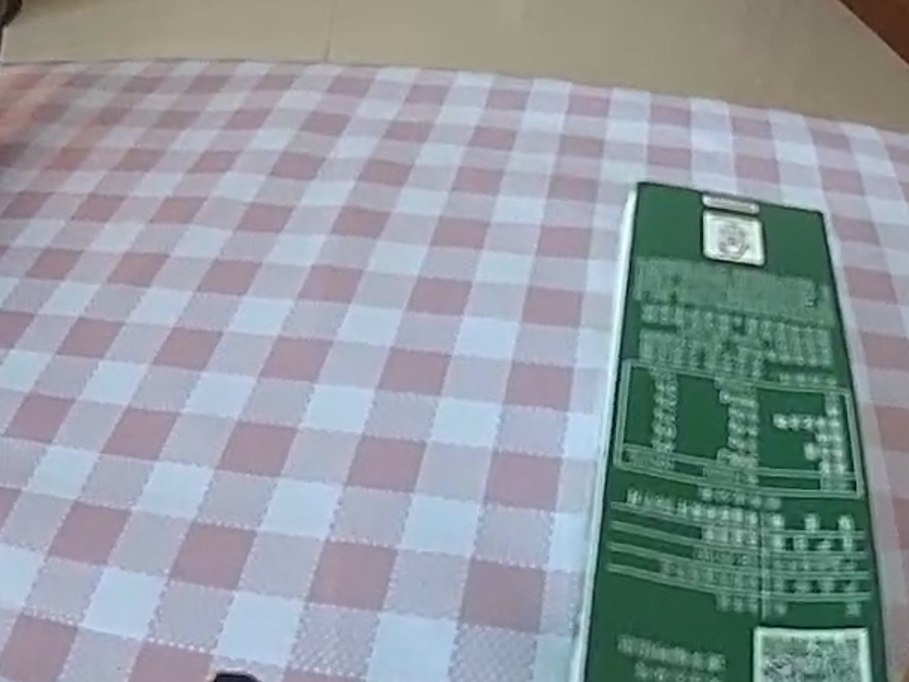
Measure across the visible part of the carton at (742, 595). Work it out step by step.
Real span ≈ 3.8 cm
Edges: (587, 576), (883, 613)
Apparent span = √((883 - 587)² + (613 - 576)²) = 298 px
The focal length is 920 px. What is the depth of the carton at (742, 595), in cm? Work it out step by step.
Distance = focal length · real span / apparent span = 920 · 3.8 / 298 = 11.7 cm
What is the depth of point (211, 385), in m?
0.20
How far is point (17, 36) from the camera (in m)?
1.44
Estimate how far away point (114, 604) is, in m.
0.16
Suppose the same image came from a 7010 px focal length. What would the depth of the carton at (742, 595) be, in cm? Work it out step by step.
Distance = focal length · real span / apparent span = 7010 · 3.8 / 298 = 89.4 cm
